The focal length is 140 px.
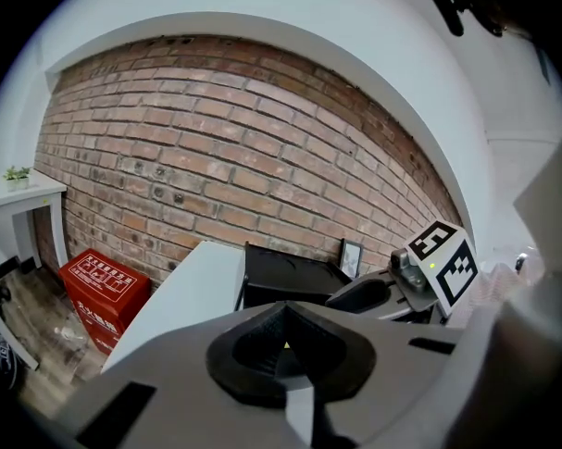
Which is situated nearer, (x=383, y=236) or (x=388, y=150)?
(x=388, y=150)

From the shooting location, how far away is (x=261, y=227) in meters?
0.43

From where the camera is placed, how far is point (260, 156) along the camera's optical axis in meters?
0.39

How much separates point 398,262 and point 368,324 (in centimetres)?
12.1

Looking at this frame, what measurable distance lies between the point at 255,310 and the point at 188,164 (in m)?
0.43

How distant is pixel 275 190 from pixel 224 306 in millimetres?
332

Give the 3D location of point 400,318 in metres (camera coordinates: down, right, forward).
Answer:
(0.100, 0.129, 0.105)

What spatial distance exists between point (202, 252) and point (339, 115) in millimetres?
612

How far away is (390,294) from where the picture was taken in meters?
0.13

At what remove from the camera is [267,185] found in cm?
40.8

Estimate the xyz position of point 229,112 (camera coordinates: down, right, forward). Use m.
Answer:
(-0.333, -0.153, 0.338)

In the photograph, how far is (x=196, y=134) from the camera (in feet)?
1.10

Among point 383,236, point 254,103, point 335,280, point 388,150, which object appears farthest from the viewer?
point 383,236

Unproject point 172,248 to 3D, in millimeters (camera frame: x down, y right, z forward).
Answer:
(78, -359, 392)

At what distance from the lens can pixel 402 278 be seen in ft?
0.43

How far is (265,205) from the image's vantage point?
421 mm

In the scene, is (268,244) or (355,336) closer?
(355,336)

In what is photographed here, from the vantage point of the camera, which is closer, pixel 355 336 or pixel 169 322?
pixel 355 336

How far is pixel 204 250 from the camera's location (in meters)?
0.35

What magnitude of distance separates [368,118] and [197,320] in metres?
0.75

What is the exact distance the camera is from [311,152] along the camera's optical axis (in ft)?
1.34

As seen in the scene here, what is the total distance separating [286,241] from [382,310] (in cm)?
35.7

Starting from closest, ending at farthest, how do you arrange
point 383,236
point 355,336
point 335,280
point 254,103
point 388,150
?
point 355,336 < point 335,280 < point 254,103 < point 388,150 < point 383,236
